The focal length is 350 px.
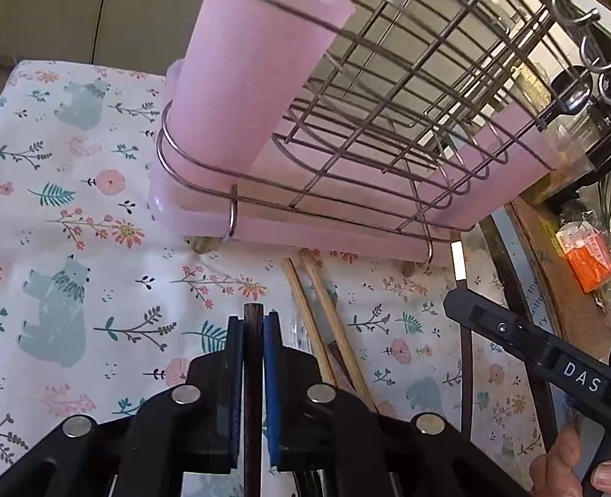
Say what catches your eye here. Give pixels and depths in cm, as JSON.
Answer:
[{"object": "pink holder cup", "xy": [251, 74], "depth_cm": 13.3}, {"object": "floral cloth", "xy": [33, 258], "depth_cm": 15.7}]

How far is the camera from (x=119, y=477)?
4.9cm

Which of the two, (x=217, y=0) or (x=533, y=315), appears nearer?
(x=217, y=0)

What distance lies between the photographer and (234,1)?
0.10m

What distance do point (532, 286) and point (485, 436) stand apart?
0.30 metres

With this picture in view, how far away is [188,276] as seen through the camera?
0.669ft

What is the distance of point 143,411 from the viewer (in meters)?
0.07

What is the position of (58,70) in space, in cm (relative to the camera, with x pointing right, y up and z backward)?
(-20.9, 15.5, -22.2)

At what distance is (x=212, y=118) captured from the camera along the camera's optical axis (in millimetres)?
154

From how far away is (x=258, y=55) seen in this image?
12.4cm

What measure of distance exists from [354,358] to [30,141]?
10.47 inches

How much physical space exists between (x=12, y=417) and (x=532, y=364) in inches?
9.80

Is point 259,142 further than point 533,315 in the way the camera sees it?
No

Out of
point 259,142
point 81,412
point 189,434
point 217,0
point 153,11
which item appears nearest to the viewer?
point 189,434

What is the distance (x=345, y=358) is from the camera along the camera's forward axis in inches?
8.69

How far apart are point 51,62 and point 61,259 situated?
0.674 feet

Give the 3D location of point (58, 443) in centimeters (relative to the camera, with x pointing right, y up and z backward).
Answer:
(-5.0, -4.3, -5.3)

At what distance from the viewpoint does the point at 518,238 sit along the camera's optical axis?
0.49 m
